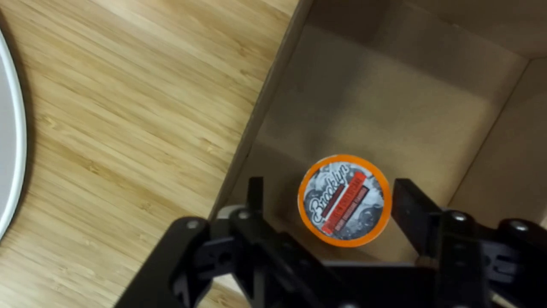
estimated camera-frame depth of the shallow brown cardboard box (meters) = 0.209
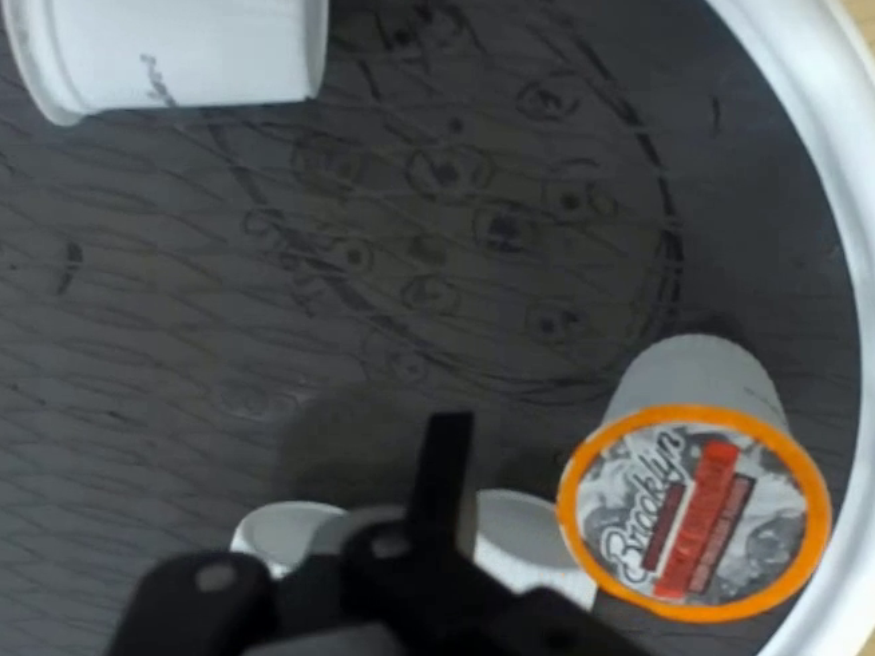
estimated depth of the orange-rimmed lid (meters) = 0.183
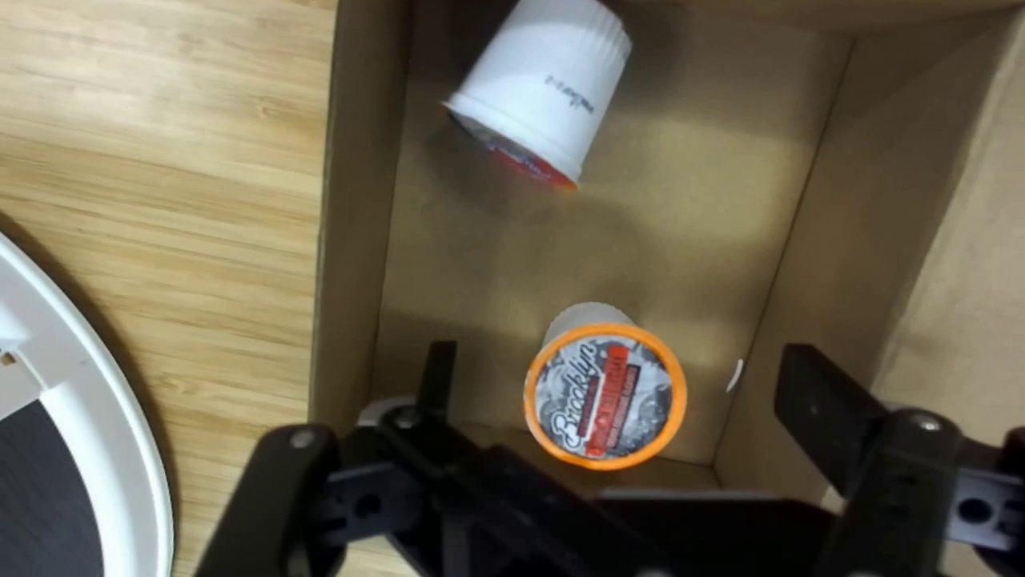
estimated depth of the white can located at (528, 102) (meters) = 0.154
